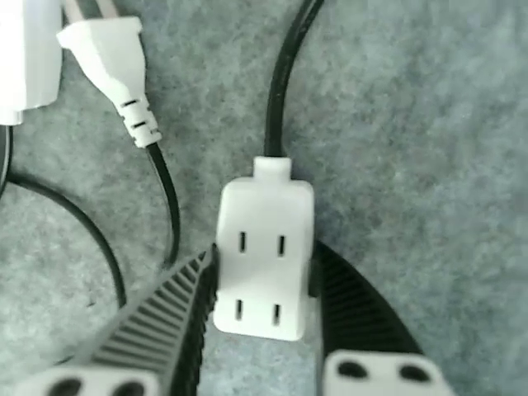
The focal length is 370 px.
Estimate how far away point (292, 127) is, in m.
0.122
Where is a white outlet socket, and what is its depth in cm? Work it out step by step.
Location: (264, 273)
Opposite edges: (258, 336), (269, 157)
Size in the image = sqrt((269 - 258)^2 + (336 - 157)^2) = 179 px
Physical size: about 5.5 cm
Depth = focal length * physical size / size in the image = 370 * 5.5 / 179 = 11.4 cm
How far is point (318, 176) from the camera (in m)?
0.124
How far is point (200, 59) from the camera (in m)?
0.121
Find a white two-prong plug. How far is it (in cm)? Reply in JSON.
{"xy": [103, 49], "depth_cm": 10.7}
